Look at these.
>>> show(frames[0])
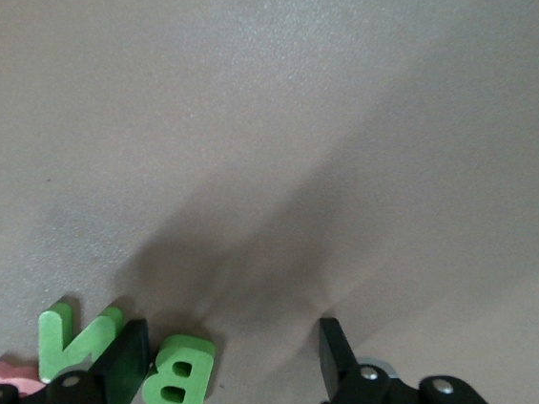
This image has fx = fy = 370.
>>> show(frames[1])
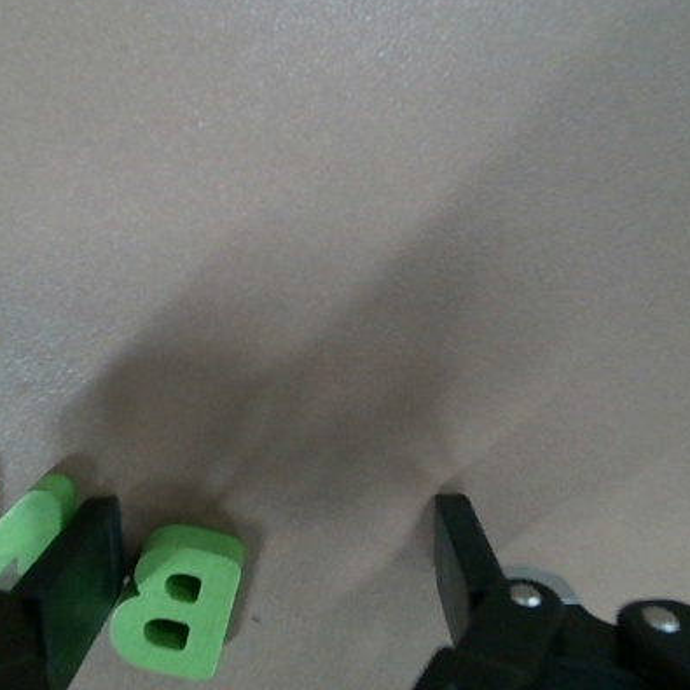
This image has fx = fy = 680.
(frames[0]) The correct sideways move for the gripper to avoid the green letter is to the right.
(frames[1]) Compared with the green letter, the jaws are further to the right in the image.
